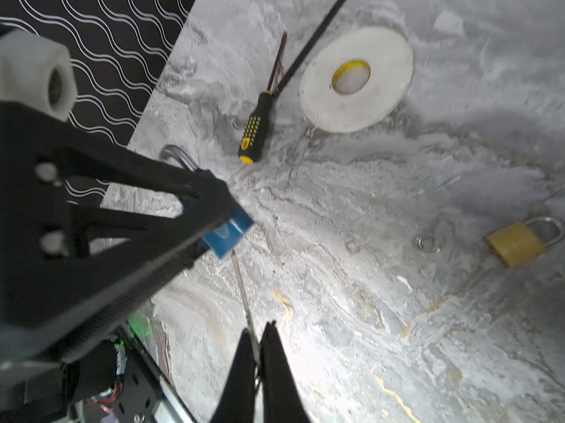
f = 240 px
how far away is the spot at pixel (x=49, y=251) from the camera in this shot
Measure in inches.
2.2 in, roughly.
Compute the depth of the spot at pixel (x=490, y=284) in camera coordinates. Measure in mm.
Estimated at 200 mm.
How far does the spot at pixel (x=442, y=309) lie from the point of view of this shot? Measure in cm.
Somewhere near 20.8 cm.
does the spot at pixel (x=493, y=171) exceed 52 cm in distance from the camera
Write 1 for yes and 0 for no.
0
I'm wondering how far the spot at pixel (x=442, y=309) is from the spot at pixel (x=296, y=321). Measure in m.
Around 0.127 m, point to point.
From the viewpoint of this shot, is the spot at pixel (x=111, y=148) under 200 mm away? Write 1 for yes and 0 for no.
1
